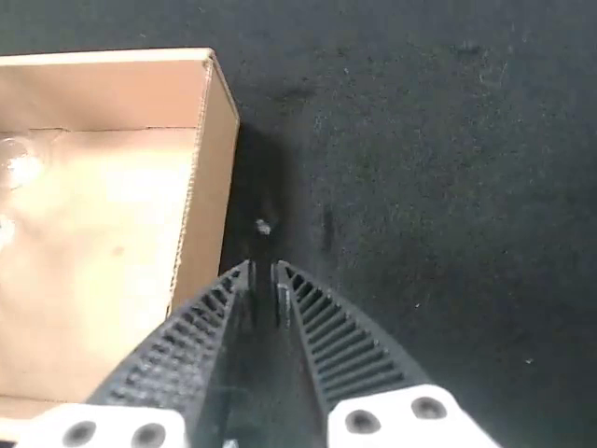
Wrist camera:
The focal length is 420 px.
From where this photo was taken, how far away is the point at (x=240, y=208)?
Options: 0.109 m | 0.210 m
0.210 m
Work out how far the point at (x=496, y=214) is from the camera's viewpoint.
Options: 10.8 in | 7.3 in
7.3 in
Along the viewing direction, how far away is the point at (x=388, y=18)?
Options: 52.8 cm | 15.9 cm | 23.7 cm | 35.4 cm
23.7 cm
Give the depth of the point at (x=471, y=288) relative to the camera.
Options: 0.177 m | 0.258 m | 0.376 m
0.177 m
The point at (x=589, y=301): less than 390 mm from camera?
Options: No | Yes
Yes
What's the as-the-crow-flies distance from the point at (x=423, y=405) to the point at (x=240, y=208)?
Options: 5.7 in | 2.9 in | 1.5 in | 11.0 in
5.7 in
